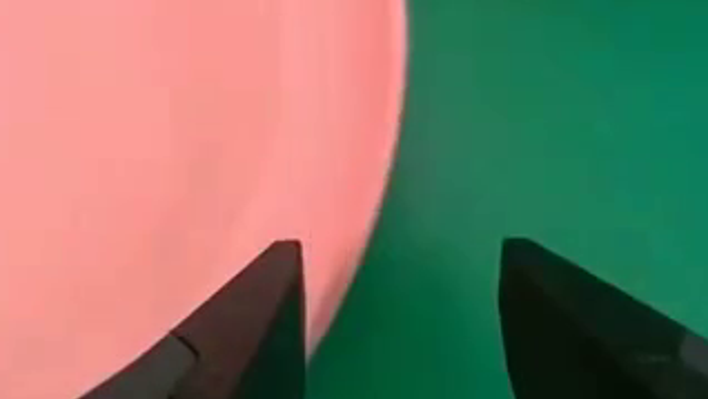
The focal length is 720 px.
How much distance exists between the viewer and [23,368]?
136mm

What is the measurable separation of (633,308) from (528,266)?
0.016 m

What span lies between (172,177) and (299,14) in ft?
0.131

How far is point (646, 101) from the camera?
148 mm

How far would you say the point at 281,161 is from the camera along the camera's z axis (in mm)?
138

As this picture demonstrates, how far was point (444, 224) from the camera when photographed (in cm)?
14.4

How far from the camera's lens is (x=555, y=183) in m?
0.146

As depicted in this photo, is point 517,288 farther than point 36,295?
No

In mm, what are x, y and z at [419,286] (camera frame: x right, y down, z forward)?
(13, 17, 143)

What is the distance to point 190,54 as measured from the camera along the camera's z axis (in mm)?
142

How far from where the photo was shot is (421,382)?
142 mm

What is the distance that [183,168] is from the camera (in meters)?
0.140

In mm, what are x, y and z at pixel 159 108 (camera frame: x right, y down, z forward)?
(-39, -18, 141)

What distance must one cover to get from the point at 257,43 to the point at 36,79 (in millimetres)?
45

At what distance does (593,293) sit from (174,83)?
90 millimetres

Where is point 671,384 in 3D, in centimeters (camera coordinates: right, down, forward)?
(2.8, 1.6, 6.6)

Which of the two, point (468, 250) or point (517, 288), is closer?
point (517, 288)

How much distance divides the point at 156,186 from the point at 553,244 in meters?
0.078

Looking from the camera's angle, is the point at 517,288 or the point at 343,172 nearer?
the point at 517,288

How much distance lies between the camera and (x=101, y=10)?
14.3 cm
